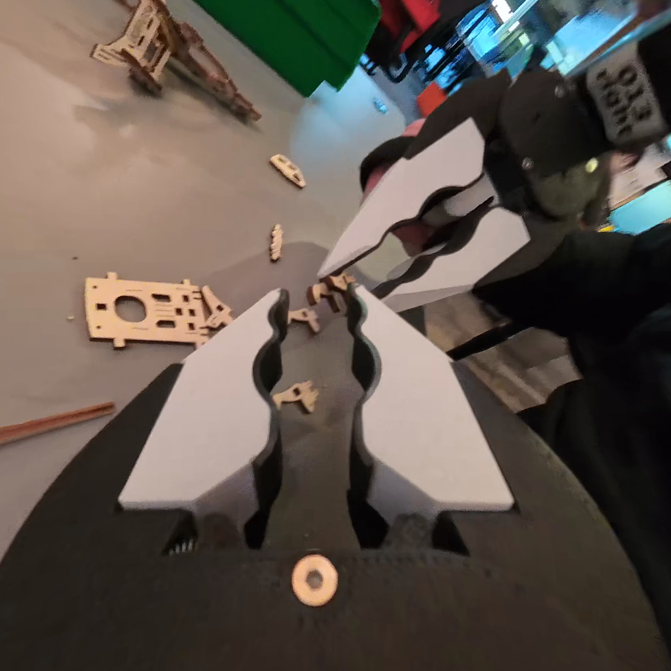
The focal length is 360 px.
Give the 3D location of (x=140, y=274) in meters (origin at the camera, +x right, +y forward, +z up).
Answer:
(-0.089, 0.161, 0.029)

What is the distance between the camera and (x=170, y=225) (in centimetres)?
18.4

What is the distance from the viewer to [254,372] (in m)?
0.090

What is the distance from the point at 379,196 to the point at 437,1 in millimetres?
2571

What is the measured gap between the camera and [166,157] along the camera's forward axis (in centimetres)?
20.4

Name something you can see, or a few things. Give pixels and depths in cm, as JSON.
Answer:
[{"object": "partly built wooden model", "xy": [160, 34], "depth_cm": 20.9}]

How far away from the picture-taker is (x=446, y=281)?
17.2 centimetres

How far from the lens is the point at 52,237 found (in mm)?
140

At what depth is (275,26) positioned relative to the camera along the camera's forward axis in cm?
32.4

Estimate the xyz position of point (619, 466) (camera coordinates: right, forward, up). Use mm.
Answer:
(160, 219, -73)

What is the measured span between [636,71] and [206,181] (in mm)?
213

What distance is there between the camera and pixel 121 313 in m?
0.147

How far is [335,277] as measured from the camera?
161 millimetres

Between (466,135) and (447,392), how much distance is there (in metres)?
0.139

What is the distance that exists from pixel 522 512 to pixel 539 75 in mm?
203
